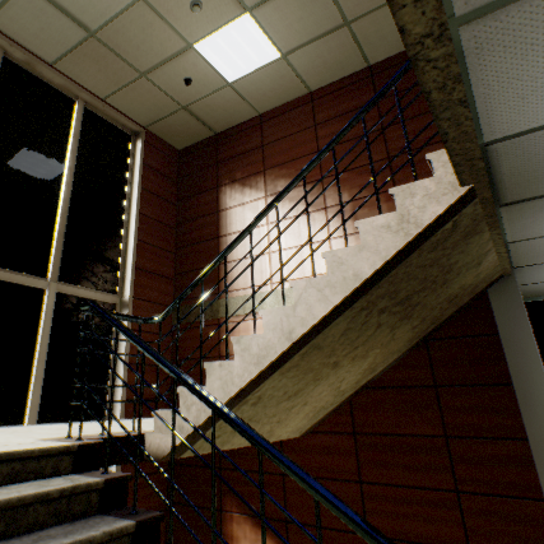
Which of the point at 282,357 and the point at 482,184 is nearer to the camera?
the point at 482,184

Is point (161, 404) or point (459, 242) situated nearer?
point (459, 242)

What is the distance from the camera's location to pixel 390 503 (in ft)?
16.6

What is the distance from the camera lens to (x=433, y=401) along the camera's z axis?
16.5ft

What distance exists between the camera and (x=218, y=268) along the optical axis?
695cm

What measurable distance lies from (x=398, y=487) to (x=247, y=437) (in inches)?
138

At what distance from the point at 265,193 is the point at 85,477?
5.08 metres

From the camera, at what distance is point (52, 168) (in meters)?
5.60

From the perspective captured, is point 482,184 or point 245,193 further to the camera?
point 245,193

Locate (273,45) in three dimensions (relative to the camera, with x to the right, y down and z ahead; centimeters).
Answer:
(1, -337, 572)

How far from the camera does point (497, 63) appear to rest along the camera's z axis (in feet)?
5.74

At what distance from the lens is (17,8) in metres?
4.61

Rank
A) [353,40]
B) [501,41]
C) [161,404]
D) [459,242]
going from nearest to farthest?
[501,41] → [459,242] → [353,40] → [161,404]

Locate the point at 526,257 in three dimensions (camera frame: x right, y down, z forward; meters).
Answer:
(2.57, -0.19, 4.57)

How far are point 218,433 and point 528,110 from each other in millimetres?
3194

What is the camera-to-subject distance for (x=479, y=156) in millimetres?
2320

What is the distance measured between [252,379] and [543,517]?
3263 millimetres

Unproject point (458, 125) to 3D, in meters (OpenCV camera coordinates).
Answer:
(0.88, -0.72, 2.02)

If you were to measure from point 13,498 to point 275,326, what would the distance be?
1.84 meters

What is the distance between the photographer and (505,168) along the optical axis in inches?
105

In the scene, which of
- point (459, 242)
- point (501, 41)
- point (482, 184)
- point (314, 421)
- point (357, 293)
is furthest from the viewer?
point (314, 421)

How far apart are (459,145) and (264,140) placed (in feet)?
17.3

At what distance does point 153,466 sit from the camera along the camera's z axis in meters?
6.32
